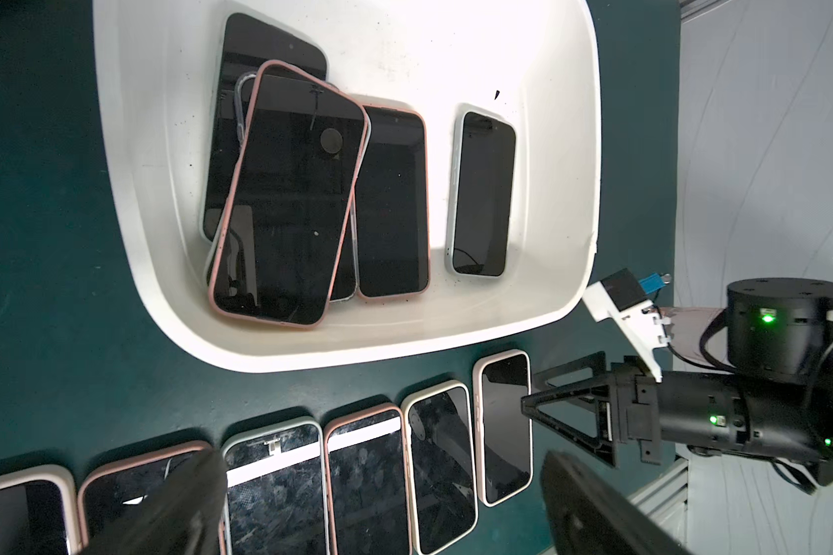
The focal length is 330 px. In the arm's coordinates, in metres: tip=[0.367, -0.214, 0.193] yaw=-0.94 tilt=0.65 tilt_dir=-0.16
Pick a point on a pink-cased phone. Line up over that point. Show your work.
Pink-cased phone: at (227, 215)
Going straight down, the gripper lands at: (273, 348)
Offset right in the image ≈ -0.032 m
Offset up in the image ≈ 0.085 m
Image right, in the arm's axes = (cos(yaw), sin(yaw)) = (cos(-0.94), sin(-0.94)) = (0.590, -0.808)
Image up, in the arm's axes = (-sin(yaw), cos(yaw)) = (0.808, 0.590)
Move = offset right * image right + offset up * image up = -0.032 * (0.590, -0.808) + 0.085 * (0.808, 0.590) = (0.050, 0.076) m
Target = tip + move = (0.367, -0.214) + (0.050, 0.076) = (0.417, -0.138) m
Length of the move = sqrt(0.050^2 + 0.076^2) = 0.091 m
Lined up before the move (within 0.02 m)? 0.091 >= 0.02, so no
